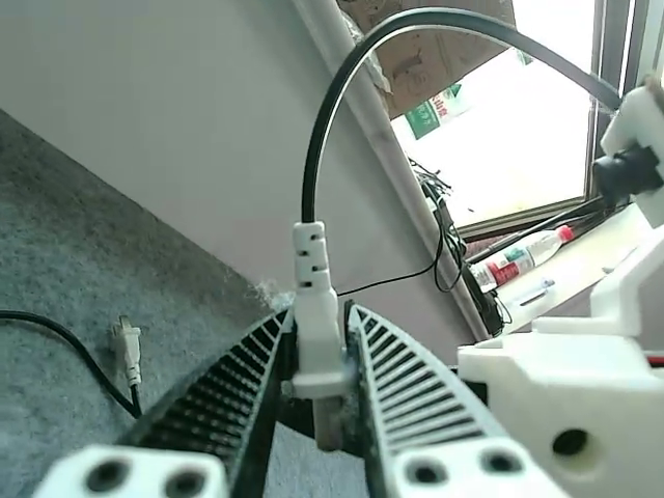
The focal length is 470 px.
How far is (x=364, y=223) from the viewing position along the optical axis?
1.950 feet

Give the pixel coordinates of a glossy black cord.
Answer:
[312, 156]

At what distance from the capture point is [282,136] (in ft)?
1.513

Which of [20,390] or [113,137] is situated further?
[113,137]

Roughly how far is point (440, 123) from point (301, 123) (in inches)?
9.13

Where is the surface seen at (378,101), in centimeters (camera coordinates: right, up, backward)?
(4.5, 14.2, -44.7)

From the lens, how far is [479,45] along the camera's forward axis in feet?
1.653

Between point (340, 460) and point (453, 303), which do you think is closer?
point (340, 460)

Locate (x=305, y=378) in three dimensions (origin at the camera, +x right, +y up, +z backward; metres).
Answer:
(-0.006, -0.032, -0.118)

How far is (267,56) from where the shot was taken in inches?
15.60

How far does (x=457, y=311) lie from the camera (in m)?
0.857

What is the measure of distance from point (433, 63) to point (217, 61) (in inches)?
9.32

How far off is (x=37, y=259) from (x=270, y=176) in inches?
9.10

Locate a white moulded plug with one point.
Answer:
(312, 270)

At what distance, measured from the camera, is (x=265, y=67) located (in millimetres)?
404

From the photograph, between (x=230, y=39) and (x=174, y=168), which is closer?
(x=230, y=39)

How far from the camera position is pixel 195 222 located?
1.703 ft

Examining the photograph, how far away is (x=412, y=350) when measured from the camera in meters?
0.109

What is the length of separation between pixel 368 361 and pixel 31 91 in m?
0.384
